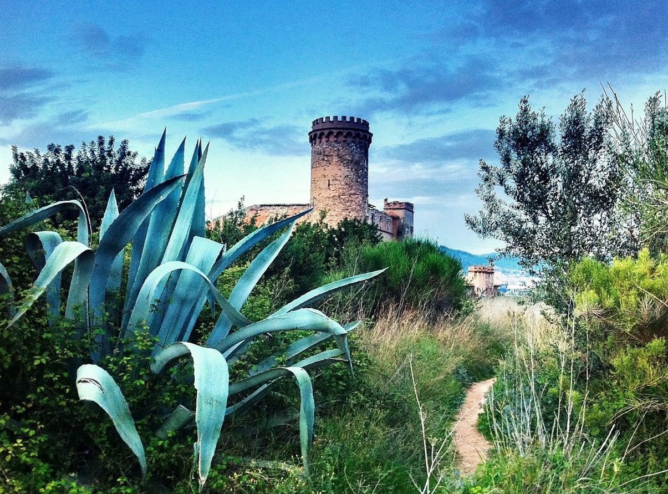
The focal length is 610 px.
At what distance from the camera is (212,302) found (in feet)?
11.8

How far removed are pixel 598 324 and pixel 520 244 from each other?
2938 mm

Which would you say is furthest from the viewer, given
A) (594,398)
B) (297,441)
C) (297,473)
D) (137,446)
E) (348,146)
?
(348,146)

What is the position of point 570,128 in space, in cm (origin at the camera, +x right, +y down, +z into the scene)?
(278, -139, 711)

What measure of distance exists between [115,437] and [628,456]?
326 cm

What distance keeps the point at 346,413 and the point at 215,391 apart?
1768 millimetres

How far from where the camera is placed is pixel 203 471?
238cm

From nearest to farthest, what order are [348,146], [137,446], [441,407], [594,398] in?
1. [137,446]
2. [594,398]
3. [441,407]
4. [348,146]

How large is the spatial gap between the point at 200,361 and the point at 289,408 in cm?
121

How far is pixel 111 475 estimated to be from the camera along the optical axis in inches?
115

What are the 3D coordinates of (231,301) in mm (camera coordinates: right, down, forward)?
(-620, 333, 3689)

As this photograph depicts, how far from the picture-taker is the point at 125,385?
3121mm

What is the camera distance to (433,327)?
346 inches

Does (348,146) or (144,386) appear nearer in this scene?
(144,386)

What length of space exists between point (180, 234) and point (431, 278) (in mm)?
7167

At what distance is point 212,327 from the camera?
4286 millimetres

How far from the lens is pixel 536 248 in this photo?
280 inches

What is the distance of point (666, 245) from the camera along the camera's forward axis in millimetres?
5665

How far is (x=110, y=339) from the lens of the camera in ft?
10.2

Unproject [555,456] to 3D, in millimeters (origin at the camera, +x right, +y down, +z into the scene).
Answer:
(1246, 1177, 3413)

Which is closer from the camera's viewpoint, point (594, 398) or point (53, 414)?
point (53, 414)

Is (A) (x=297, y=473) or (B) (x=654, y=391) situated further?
(B) (x=654, y=391)

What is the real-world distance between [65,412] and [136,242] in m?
1.05
